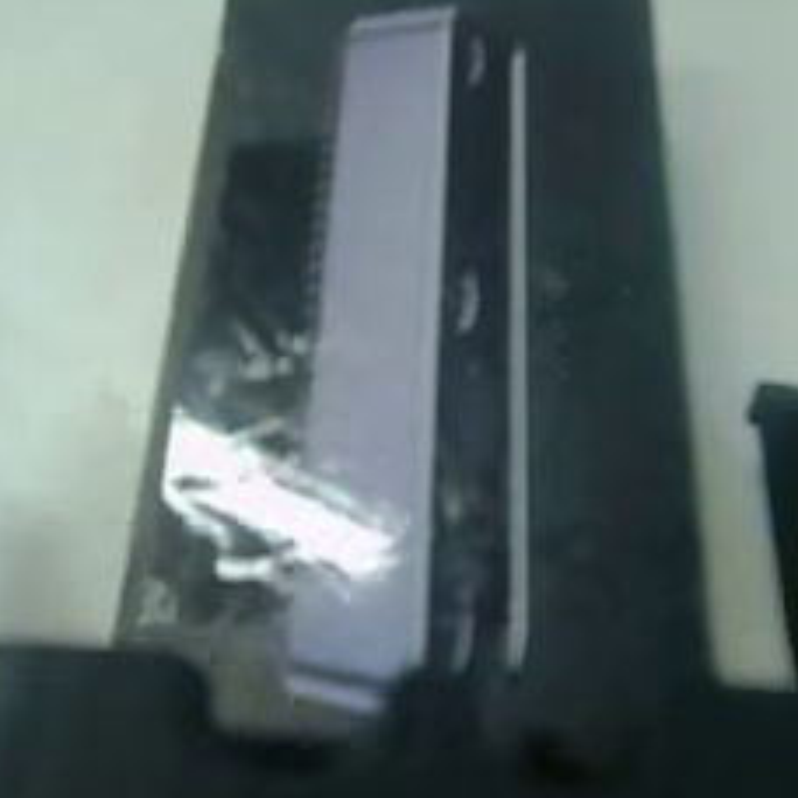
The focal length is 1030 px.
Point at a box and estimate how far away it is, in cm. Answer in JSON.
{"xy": [418, 467], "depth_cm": 9.8}
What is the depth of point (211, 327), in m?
0.108
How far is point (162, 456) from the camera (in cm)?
10.1
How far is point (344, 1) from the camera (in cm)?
12.8
